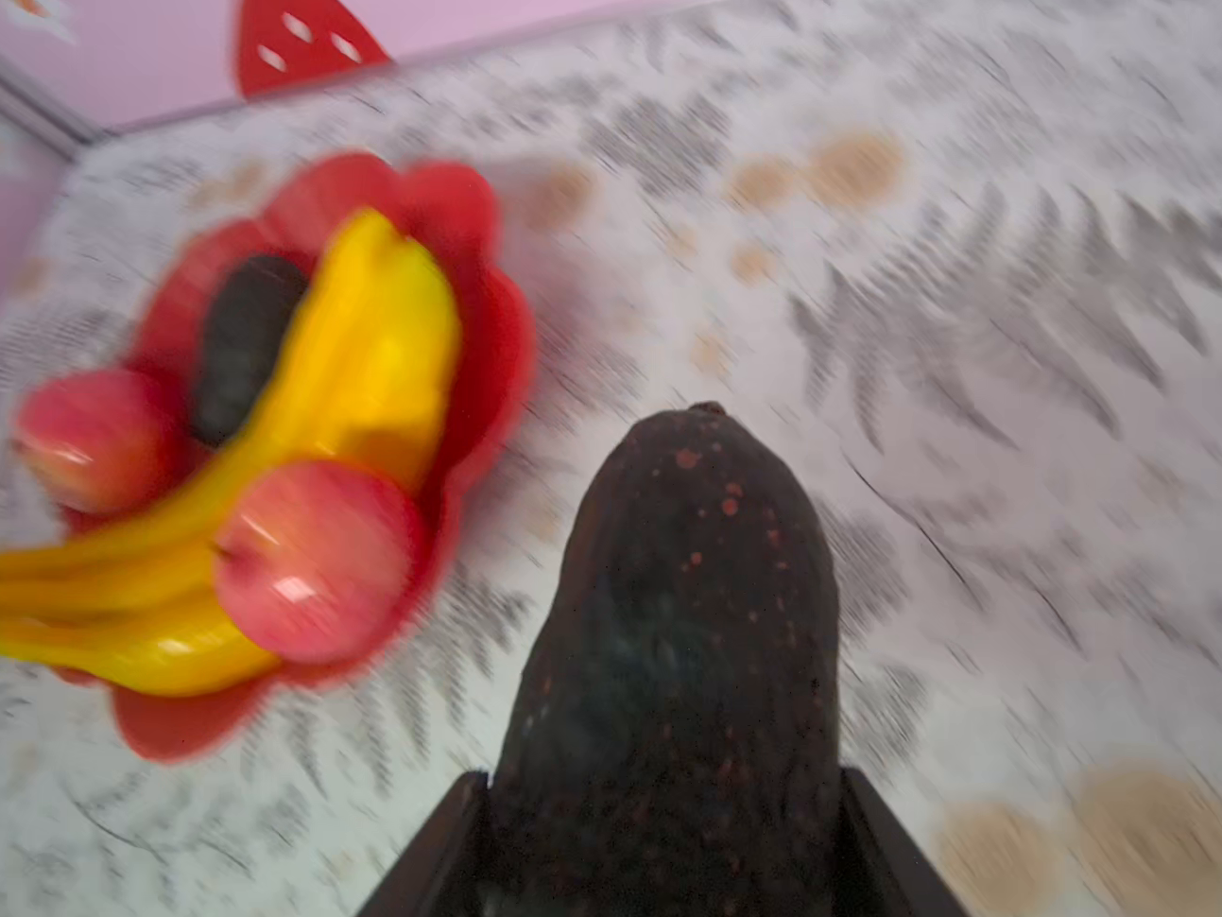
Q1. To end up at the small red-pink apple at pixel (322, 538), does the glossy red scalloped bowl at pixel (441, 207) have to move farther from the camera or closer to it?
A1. closer

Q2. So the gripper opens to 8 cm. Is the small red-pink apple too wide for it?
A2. No

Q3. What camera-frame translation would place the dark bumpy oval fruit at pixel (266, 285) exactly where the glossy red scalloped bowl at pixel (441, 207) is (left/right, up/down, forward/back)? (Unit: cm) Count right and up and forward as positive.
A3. [9.0, 2.9, -1.7]

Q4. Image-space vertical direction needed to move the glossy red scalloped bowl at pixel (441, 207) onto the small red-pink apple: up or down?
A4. down

